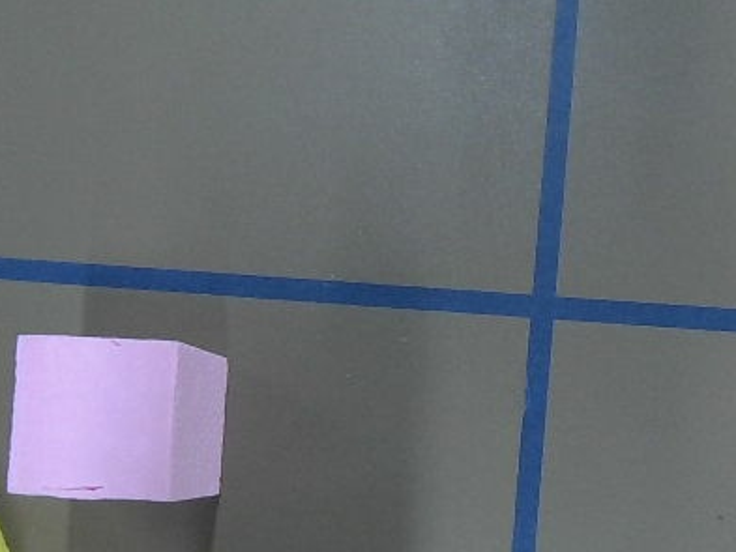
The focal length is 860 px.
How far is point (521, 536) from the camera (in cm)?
37.2
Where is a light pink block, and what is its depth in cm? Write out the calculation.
Pixel: (115, 418)
Endpoints: (11, 412), (224, 426)
Size in the image = √((224 − 11)² + (426 − 412)²) = 213 px
Actual size ≈ 8.3 cm
Distance = focal length × actual size / size in the image = 860 × 8.3 / 213 = 33.5 cm
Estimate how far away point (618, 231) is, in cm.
37.6
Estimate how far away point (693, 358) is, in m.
0.372
